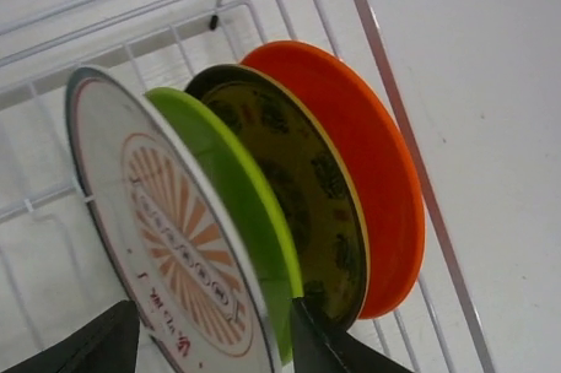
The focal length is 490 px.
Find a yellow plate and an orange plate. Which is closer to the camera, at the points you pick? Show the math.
Yellow plate: pixel (286, 141), depth ≈ 22.3 cm
Orange plate: pixel (355, 119), depth ≈ 19.9 cm
Comparison: 19.9 < 22.3
Closer: orange plate
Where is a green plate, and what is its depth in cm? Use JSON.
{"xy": [243, 188], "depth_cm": 18.8}
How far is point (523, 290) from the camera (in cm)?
37.9
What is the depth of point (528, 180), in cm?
37.0
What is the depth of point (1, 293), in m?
0.300
